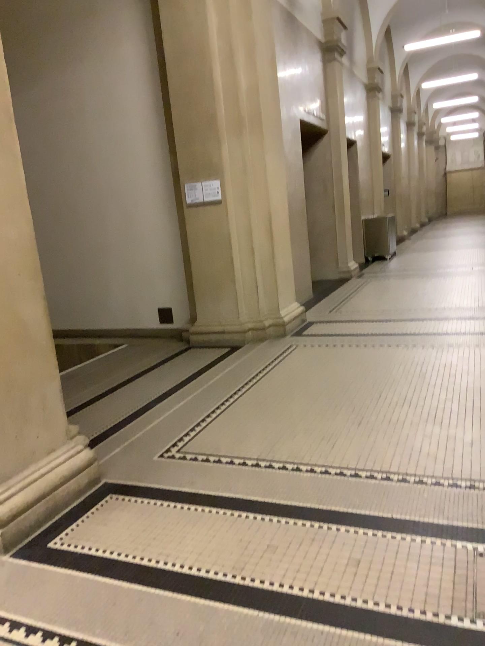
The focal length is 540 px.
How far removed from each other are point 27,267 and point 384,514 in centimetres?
211

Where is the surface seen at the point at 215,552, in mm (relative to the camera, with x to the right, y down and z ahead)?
(-113, 1007, 2285)

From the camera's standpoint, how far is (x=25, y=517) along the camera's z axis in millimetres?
2568

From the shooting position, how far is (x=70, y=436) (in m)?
3.05

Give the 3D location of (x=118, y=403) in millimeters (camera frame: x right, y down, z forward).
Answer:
(-993, 712, 4352)

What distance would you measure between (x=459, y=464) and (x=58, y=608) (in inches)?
79.8

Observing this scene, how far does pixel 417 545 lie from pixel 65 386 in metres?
3.51

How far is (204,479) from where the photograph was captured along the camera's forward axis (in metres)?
2.97

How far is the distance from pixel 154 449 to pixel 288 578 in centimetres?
153

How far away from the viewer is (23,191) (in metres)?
2.73

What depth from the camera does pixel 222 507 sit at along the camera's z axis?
268cm

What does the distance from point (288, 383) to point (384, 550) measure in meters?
2.24

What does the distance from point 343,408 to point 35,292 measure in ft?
7.15

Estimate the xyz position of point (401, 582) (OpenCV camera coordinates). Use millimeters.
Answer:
(600, 1001, 2014)

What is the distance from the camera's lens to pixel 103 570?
226cm

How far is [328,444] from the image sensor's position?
3.24m

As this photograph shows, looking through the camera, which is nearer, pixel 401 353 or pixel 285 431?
pixel 285 431

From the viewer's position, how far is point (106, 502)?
286 centimetres

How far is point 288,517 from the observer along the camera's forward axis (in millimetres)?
2525
